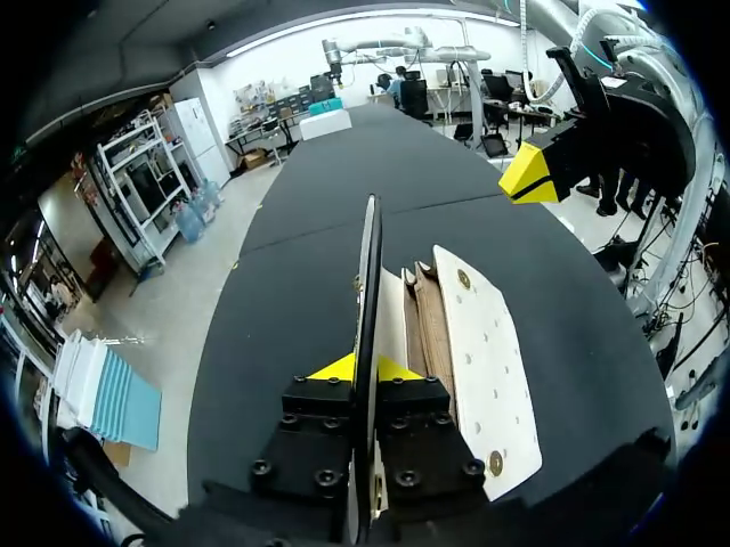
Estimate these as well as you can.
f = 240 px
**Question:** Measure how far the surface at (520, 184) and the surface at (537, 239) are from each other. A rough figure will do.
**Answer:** ~297 millimeters

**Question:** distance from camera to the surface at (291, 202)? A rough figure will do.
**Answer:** ~644 millimeters

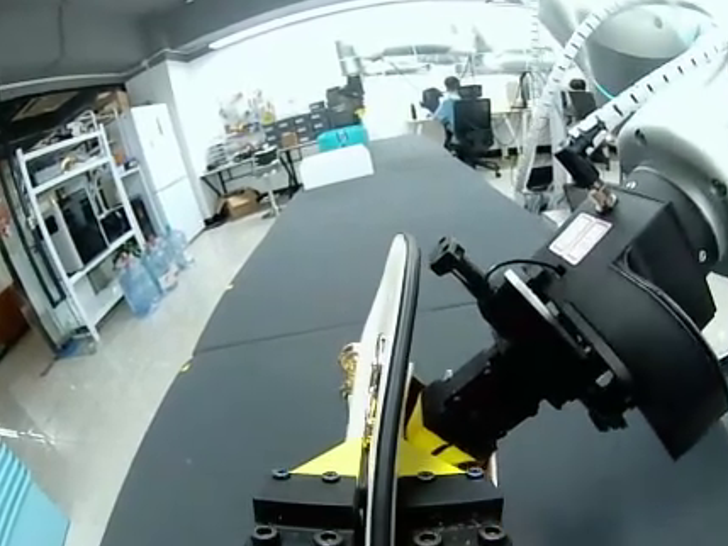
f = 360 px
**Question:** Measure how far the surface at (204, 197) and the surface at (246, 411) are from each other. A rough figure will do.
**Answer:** ~5458 millimeters

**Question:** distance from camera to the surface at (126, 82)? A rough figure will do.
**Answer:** ~4295 millimeters

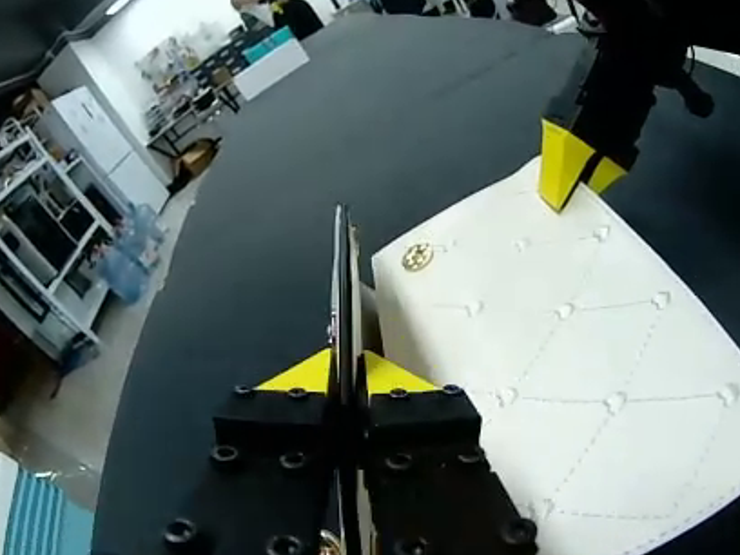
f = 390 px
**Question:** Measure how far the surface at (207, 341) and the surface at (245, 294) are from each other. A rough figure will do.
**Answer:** ~62 millimeters

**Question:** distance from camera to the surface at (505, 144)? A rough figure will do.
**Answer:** ~317 millimeters

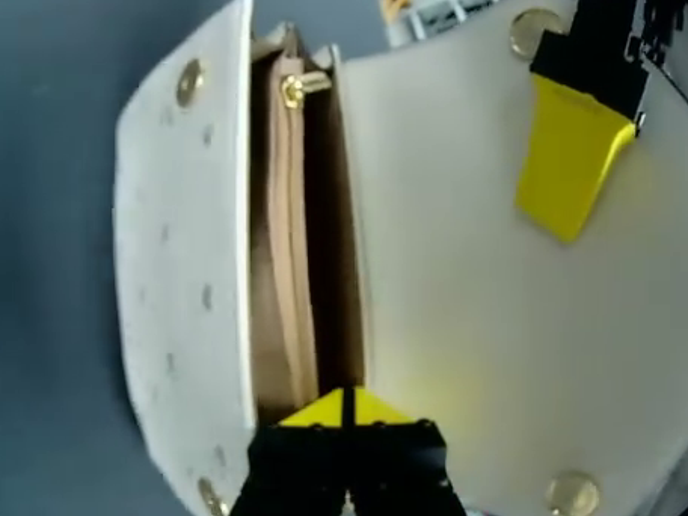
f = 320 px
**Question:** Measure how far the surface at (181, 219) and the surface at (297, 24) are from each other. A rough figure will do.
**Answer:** ~314 millimeters

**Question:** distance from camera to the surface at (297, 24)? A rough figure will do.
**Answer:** ~284 millimeters

